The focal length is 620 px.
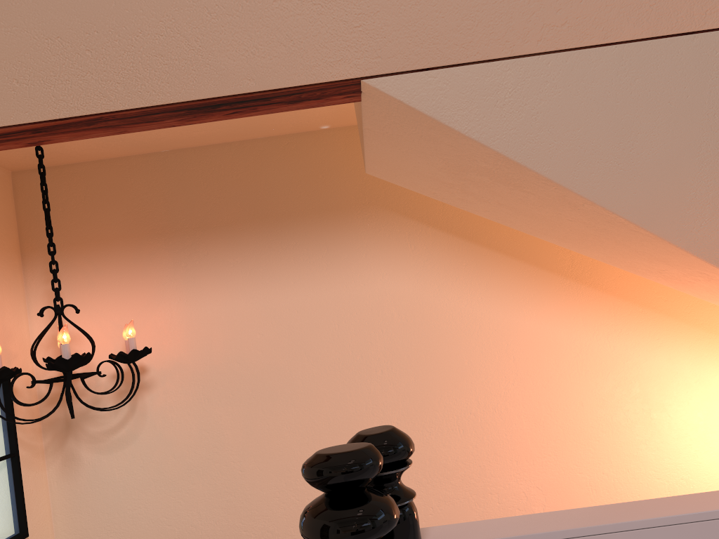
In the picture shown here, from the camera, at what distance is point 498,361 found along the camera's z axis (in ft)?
8.51

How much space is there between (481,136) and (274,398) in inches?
62.1

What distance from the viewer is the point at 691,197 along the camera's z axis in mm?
1519

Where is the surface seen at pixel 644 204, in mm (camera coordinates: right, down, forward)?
(698, -220, 1522)

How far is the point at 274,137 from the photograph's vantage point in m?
2.69

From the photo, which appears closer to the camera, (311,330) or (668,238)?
(668,238)

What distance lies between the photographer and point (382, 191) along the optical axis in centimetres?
266

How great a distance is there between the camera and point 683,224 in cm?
156

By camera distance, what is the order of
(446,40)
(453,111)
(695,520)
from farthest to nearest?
1. (453,111)
2. (446,40)
3. (695,520)

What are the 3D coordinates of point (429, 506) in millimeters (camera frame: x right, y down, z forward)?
(290, 882, 2586)

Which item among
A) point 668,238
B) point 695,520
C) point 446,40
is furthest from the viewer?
point 668,238

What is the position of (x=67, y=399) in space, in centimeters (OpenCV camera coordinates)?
(-93, 33, 197)

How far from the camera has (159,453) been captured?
2.61 m

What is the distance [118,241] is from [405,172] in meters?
1.41

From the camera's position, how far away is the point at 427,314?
2.61 m

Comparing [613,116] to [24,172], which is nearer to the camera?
[613,116]

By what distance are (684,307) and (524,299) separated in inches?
26.0

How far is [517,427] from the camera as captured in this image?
258 cm

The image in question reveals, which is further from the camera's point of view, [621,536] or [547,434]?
[547,434]

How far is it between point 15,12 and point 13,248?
1.74 meters

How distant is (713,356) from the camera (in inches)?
101

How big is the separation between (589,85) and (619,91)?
0.07 metres

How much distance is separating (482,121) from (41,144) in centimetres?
102
